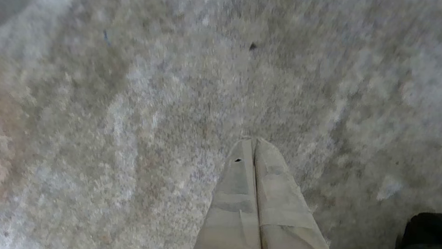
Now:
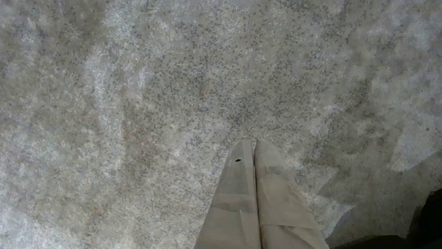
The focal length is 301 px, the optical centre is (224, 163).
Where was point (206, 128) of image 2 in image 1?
[208, 162]
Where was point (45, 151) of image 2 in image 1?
[64, 183]
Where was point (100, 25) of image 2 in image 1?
[123, 78]
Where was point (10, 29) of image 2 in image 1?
[50, 81]
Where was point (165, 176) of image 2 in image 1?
[170, 206]
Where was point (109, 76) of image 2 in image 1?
[127, 119]
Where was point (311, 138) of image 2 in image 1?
[298, 171]
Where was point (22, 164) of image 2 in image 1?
[42, 195]
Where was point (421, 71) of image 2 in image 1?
[385, 115]
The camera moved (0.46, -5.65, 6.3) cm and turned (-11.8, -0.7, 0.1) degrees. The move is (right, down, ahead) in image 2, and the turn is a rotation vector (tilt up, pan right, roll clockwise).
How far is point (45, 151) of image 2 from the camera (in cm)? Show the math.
Same point in image 1: (64, 183)
Lens distortion: small
Without the rotation = (64, 183) rotated by (11.8, 0.7, -0.1) degrees = (68, 121)
Parallax in y = 121 - 151 = -30 px
Pixels from centre = 121 - 163 = -42 px
Depth = (focal length × move down - pixels from centre × move ahead) / parallax = (301 × (-5.65) - (-42) × 6.3) / (-30) = (-1700.65 - (-264.6)) / (-30) = -1436.05 / (-30) = 47.9 cm
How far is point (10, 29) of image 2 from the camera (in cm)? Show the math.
Same point in image 1: (50, 81)
Lens distortion: small
Without the rotation = (50, 81) rotated by (11.8, 0.7, -0.1) degrees = (41, 11)
Parallax in x = 41 - 10 = 31 px
Pixels from centre = 41 - 224 = -183 px
Depth = (focal length × move right - pixels from centre × move ahead) / parallax = (301 × 0.46 - (-183) × 6.3) / 31 = (138.46 - (-1152.9)) / 31 = 1291.36 / 31 = 41.7 cm
